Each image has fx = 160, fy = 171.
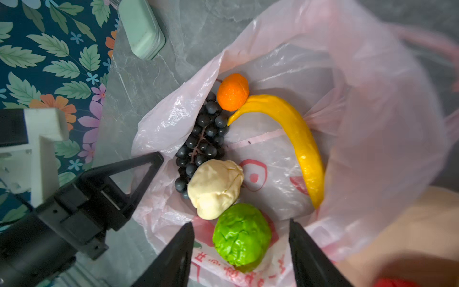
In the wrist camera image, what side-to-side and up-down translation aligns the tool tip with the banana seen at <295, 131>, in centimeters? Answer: Move 7.3 cm right and 0.3 cm up.
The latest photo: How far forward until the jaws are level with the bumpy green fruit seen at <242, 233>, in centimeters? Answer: 5.6 cm in the pointing direction.
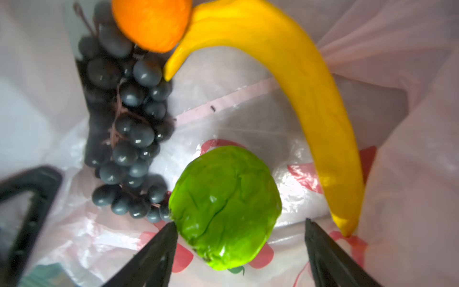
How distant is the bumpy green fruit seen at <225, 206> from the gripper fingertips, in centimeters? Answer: Something like 1.6 cm.
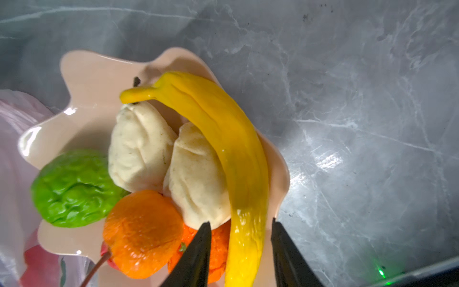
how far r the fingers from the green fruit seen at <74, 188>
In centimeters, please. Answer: About 13.4 cm.
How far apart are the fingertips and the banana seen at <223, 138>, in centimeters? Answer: approx 5.1 cm
